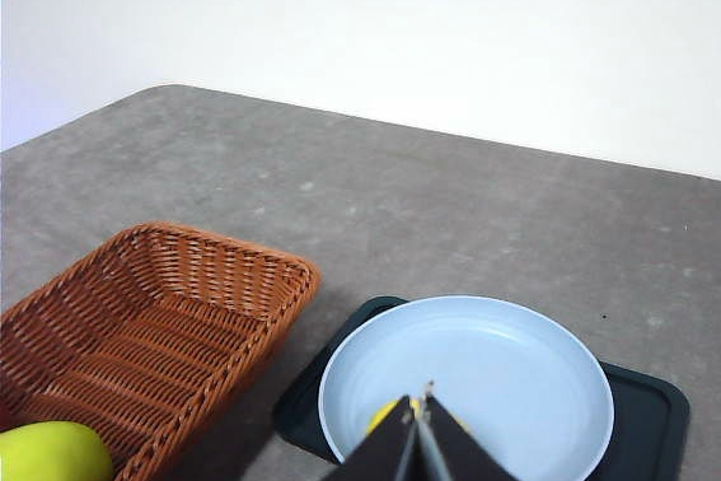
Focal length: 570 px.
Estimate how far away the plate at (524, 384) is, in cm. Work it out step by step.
Physical size ≈ 19.8 cm
Opposite edges: (328, 362), (613, 418)
Size in the image = √((613 − 328)² + (418 − 362)²) = 290 px
Depth = focal length × physical size / size in the image = 570 × 19.8 / 290 = 38.9 cm
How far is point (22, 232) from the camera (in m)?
0.62
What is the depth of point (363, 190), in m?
0.67
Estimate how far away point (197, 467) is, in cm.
38.9
